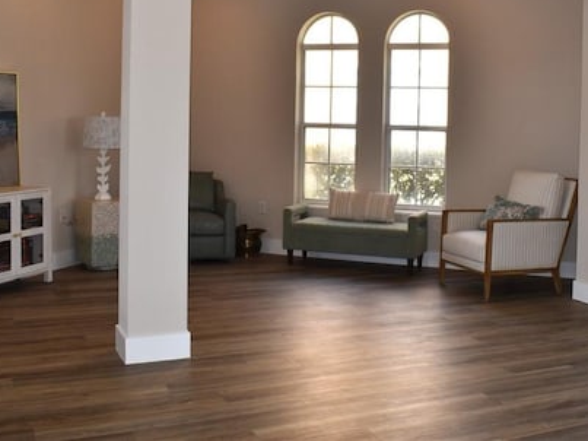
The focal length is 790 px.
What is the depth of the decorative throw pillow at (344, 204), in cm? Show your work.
Edge pixels: (328, 204), (365, 204)
Physical size: about 34.7 cm
Size in the image = 365 - 328 = 37 px
Distance from the camera = focal length * physical size / size in the image = 790 * 34.7 / 37 = 740.9 cm
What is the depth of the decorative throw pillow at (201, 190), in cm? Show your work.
Edge pixels: (201, 171), (201, 210)
Physical size: about 37.2 cm
Size in the image = 210 - 171 = 39 px
Distance from the camera = focal length * physical size / size in the image = 790 * 37.2 / 39 = 753.5 cm
